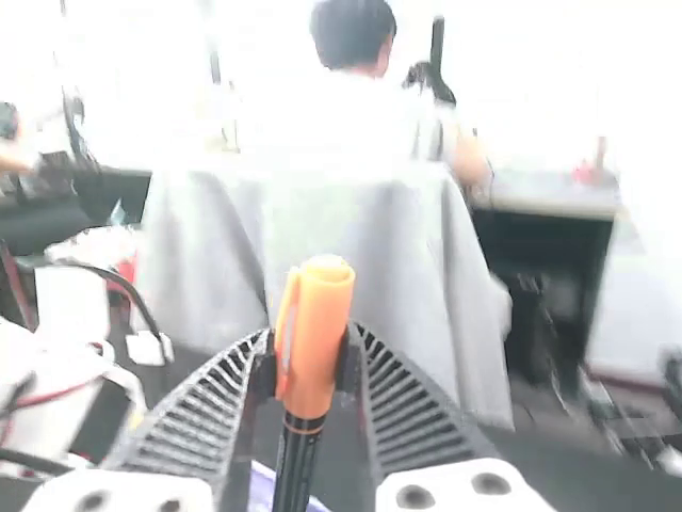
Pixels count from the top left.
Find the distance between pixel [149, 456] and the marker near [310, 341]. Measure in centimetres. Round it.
5 centimetres
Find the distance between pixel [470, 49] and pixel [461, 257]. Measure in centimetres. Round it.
124 centimetres
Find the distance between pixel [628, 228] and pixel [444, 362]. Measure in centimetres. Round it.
109 centimetres
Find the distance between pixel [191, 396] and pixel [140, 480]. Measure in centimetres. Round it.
3 centimetres
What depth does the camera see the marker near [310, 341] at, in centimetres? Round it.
12 centimetres
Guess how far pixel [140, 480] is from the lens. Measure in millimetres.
73 millimetres
